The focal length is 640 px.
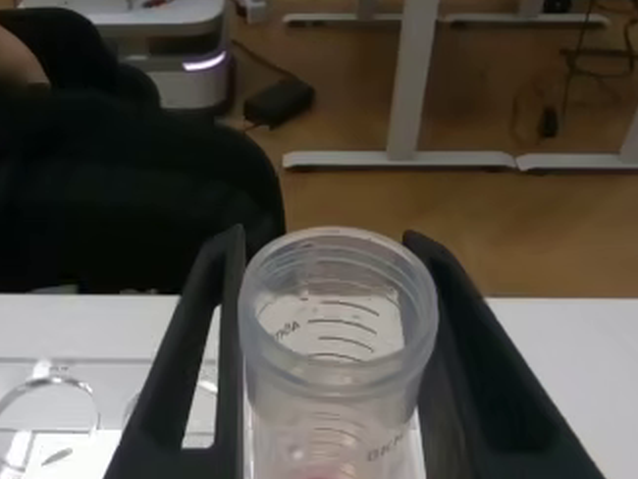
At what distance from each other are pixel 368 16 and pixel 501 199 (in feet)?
3.72

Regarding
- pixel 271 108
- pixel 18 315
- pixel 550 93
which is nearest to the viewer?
pixel 18 315

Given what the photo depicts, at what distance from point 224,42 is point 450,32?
909 millimetres

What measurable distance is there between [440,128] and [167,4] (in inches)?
32.90

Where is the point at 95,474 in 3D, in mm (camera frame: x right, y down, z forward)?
(-81, 85, 219)

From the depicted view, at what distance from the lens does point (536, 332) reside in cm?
28.7

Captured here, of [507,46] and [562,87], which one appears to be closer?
[562,87]

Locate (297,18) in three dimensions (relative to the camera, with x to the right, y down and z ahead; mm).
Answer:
(-88, -827, 2436)

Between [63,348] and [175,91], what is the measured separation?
1.61m

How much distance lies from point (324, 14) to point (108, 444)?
2.40 meters

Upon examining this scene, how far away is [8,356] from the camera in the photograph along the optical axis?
0.854 ft

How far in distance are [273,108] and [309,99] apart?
0.501 ft

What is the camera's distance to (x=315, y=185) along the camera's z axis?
1610 mm

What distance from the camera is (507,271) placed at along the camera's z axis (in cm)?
138.4

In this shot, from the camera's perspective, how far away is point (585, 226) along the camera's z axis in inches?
59.82

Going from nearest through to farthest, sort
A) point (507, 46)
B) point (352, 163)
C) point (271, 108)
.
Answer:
point (352, 163) < point (271, 108) < point (507, 46)

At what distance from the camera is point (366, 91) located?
2014 mm

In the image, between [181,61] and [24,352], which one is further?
[181,61]

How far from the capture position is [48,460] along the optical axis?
0.724 ft

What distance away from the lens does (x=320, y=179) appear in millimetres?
1627

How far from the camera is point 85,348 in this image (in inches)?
10.44

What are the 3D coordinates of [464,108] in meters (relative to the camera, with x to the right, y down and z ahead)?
(0.422, -0.381, 1.934)

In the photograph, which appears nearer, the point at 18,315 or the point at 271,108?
the point at 18,315
